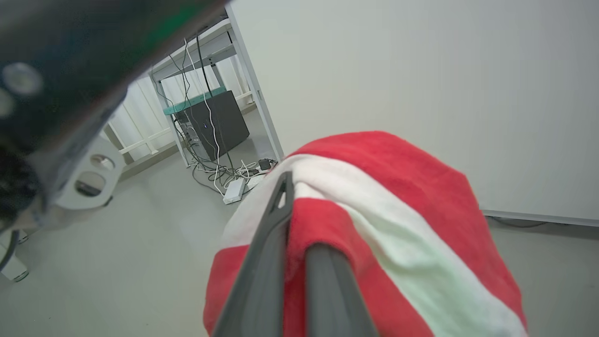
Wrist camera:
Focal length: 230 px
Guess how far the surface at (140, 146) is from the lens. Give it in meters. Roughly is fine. 2.2
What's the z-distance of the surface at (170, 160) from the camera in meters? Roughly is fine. 2.3
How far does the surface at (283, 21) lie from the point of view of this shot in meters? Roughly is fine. 0.6
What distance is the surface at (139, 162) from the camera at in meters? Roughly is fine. 2.2
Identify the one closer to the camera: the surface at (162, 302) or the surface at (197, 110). surface at (162, 302)
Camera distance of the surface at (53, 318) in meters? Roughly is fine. 0.8
